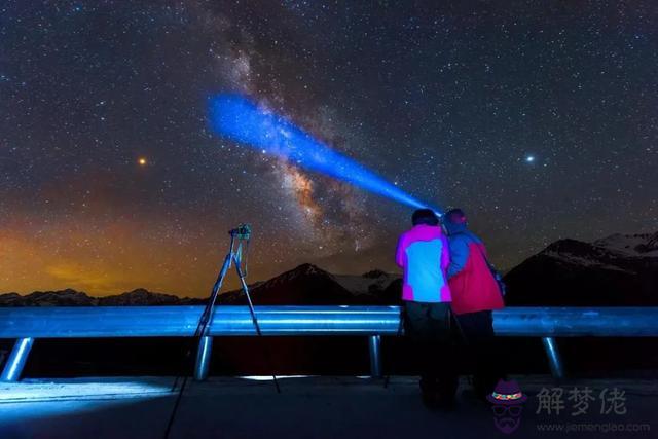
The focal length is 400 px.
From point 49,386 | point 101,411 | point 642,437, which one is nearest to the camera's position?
point 642,437

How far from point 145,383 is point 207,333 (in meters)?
0.79

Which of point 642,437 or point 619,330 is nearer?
point 642,437

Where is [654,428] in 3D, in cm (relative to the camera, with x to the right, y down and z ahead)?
(227, 145, 281)

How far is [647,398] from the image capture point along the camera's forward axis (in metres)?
3.52

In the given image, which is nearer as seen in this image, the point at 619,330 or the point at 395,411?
the point at 395,411

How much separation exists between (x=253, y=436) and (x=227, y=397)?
3.48 ft

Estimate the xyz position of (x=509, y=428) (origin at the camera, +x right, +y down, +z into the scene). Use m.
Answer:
(1.27, 1.47, 2.85)

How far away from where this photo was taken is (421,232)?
12.1 ft

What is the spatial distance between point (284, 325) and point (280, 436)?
1.58 meters

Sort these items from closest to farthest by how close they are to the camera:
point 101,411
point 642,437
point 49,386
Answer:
1. point 642,437
2. point 101,411
3. point 49,386

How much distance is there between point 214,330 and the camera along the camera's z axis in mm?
4129

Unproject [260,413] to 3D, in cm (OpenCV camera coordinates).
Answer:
(-53, 150, 312)

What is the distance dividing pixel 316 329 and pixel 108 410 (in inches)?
76.1

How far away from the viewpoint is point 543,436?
2.71 metres

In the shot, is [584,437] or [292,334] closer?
[584,437]

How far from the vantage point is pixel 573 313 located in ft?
14.2

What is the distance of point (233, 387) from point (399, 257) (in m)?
2.09

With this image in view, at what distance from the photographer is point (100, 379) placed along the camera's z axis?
425cm

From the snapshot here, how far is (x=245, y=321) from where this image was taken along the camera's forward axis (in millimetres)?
4191

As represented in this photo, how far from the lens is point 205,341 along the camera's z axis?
14.4 feet

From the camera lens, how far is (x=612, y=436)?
2.67 meters

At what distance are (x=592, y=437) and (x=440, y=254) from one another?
5.38 ft
